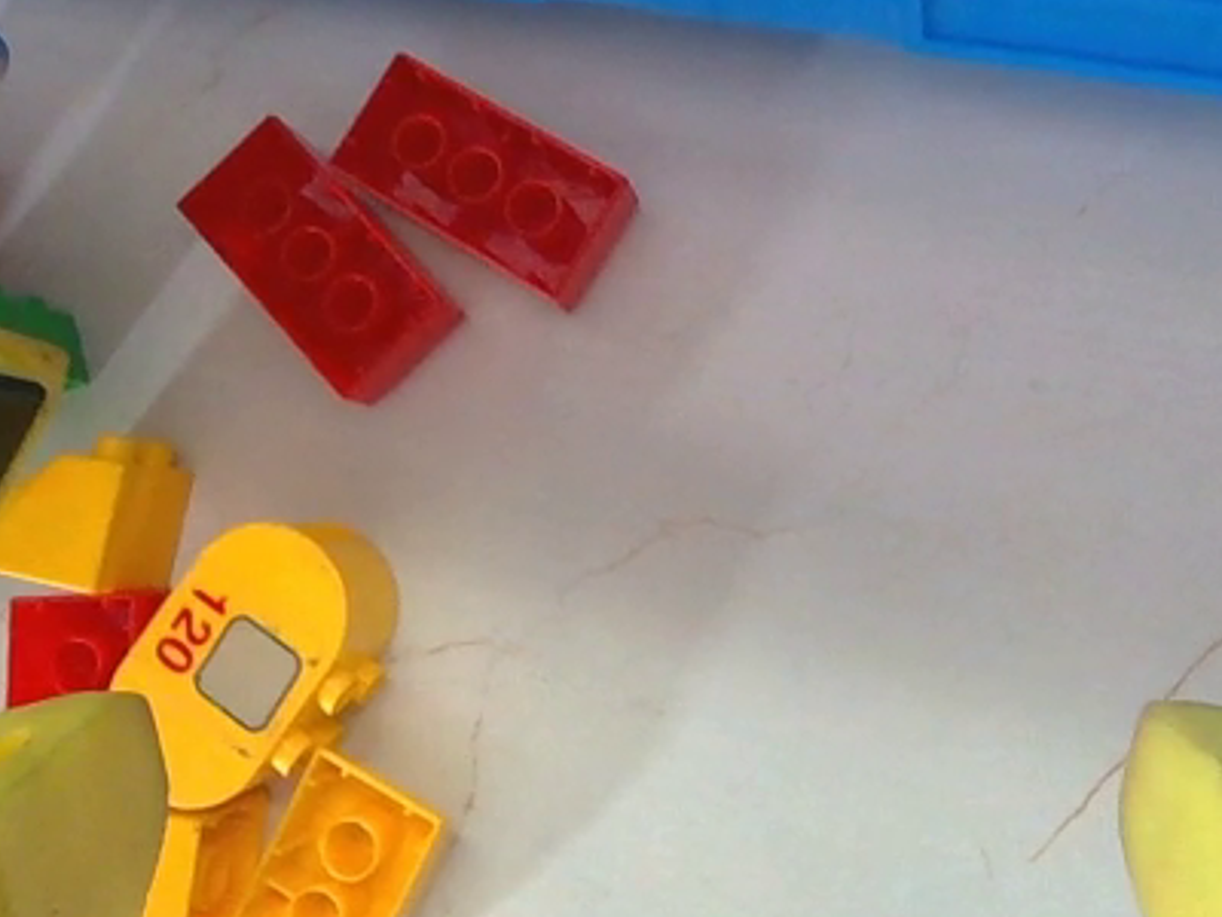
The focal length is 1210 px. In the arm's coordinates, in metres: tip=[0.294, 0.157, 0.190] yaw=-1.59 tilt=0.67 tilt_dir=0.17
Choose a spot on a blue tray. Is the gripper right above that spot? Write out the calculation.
Blue tray: at (1095, 7)
Where the gripper would land: (759, 628)
Gap right in the image ≈ 0.068 m
Gap up in the image ≈ 0.118 m
Image right, in the arm's axes = (cos(yaw), sin(yaw)) = (cos(-1.59), sin(-1.59)) = (-0.019, -1.000)
Image up, in the arm's axes = (-sin(yaw), cos(yaw)) = (1.000, -0.019)
Move = gap right * image right + gap up * image up = 0.068 * (-0.019, -1.000) + 0.118 * (1.000, -0.019) = (0.117, -0.070) m
New position = tip + move = (0.294, 0.157) + (0.117, -0.070) = (0.411, 0.087) m
Distance to move = sqrt(0.117^2 + (-0.070)^2) = 0.136 m
Lined up (within 0.02 m)? 0.136 >= 0.02, so no
